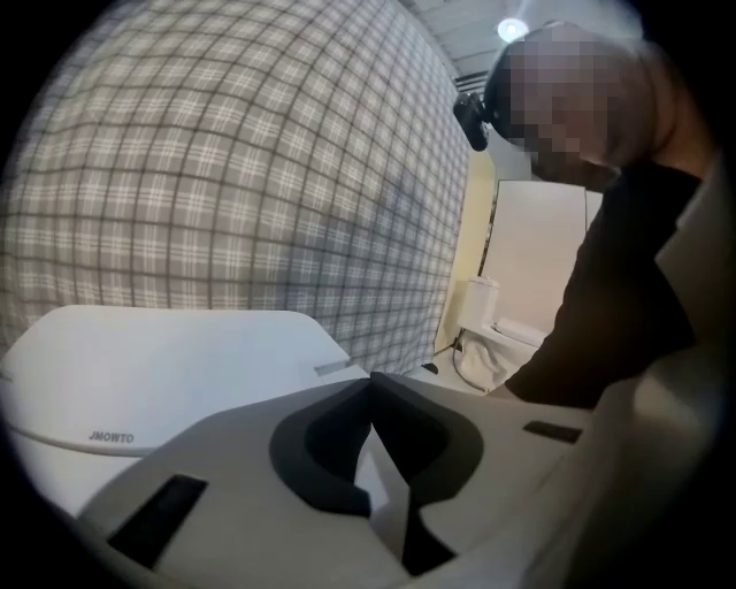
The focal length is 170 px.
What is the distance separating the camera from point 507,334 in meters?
0.899

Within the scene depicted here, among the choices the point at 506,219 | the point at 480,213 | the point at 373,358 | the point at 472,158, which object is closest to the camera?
the point at 373,358

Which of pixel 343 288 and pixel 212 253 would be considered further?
pixel 343 288

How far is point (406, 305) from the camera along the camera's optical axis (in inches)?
28.20

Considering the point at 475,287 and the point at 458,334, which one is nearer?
the point at 475,287

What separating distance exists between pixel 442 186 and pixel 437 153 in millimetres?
150

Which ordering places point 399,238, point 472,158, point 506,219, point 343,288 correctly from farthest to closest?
point 506,219, point 472,158, point 399,238, point 343,288

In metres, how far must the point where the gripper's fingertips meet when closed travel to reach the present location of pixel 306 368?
0.092

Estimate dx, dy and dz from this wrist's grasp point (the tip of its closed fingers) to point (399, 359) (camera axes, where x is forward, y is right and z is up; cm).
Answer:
(70.7, 13.6, -27.2)

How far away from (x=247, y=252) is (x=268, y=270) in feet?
0.177

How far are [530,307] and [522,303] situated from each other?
3.36 inches

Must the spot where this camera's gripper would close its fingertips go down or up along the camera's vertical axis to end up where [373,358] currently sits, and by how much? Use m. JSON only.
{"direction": "down", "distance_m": 0.202}

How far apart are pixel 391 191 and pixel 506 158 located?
1977mm

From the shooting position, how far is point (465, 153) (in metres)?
0.782

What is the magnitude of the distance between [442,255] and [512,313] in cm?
114.2

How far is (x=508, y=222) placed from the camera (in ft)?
4.449

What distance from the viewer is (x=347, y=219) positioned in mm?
413

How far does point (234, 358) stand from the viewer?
137 mm

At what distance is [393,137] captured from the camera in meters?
0.431

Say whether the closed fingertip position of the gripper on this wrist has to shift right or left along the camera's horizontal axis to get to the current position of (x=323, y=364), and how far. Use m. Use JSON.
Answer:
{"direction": "left", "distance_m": 0.058}

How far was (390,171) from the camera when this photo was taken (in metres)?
0.463

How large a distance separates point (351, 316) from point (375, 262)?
18.0 cm

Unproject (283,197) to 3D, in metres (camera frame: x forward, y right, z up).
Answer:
(0.294, -0.170, 0.189)

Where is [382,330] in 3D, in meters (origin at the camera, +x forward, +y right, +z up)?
(0.646, 0.046, -0.141)

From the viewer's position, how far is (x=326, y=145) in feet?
1.026

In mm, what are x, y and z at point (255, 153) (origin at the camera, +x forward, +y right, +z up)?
(231, -208, 255)

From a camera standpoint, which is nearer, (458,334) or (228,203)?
(228,203)
